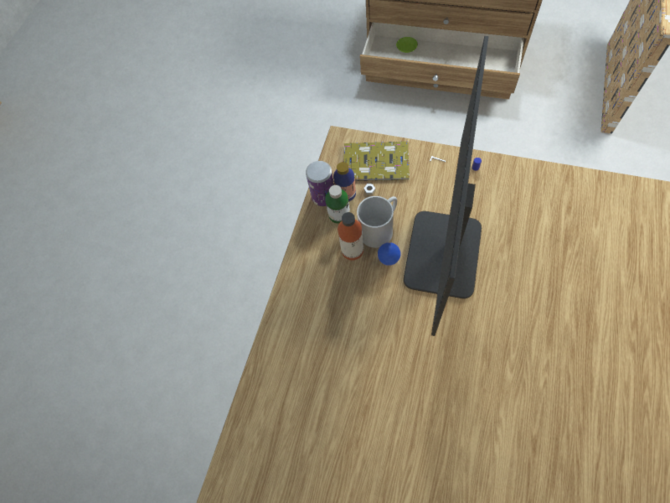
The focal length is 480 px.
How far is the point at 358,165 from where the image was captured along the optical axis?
133.5cm

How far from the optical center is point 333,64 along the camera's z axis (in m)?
2.726

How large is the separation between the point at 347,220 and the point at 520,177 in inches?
20.56

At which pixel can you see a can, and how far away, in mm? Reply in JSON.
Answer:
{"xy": [319, 181], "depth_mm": 1192}

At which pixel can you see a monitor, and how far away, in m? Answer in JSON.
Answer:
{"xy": [436, 225], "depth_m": 1.234}

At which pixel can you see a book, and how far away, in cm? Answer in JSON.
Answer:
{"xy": [378, 160], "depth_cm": 133.6}

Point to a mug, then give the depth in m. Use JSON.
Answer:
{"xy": [376, 216], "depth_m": 1.258}

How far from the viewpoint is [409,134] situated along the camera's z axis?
8.100 feet

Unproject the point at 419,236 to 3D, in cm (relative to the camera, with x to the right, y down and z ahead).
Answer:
(21.3, -3.7, 122.4)

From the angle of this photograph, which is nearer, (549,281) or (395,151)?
(549,281)

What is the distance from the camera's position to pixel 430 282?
46.03 inches

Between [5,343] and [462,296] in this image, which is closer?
[462,296]

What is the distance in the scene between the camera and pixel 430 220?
4.074ft

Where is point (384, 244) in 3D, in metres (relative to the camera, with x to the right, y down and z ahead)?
(0.122, -0.017, 1.180)

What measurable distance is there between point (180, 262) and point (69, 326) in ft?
1.829

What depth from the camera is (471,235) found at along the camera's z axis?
1213 mm

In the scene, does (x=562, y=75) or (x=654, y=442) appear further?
(x=562, y=75)

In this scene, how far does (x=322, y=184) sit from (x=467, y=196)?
15.31 inches

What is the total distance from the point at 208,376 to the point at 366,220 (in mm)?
1153

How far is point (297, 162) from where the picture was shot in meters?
2.458

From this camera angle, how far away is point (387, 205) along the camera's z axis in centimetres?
118.2
